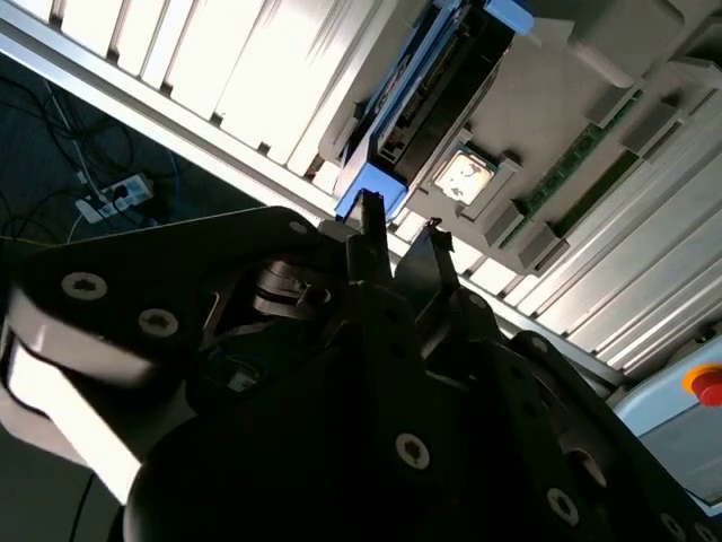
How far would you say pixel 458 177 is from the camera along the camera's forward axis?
32.3 cm

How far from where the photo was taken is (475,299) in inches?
4.91

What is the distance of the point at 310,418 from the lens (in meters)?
0.071

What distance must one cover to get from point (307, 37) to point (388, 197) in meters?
0.175

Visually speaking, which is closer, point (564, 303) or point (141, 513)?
point (141, 513)

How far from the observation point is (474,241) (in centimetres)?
36.2

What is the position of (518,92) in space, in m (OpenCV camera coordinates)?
(0.108, -0.120, 0.302)

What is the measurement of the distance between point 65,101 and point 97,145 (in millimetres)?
122

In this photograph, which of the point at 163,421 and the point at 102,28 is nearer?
the point at 163,421

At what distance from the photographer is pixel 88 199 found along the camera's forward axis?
1.245 m

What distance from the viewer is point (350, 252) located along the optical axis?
0.114m

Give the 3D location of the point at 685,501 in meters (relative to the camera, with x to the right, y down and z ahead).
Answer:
(0.064, 0.046, 0.087)

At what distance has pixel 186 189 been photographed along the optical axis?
124.0 cm

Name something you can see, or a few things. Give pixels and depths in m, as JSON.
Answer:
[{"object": "disk", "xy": [440, 79], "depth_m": 0.165}, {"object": "red button", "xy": [705, 385], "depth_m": 0.378}]

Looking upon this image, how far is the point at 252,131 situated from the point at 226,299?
0.872 ft

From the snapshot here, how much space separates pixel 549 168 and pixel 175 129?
282mm

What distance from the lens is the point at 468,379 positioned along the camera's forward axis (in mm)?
95

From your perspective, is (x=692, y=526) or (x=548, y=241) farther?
(x=548, y=241)
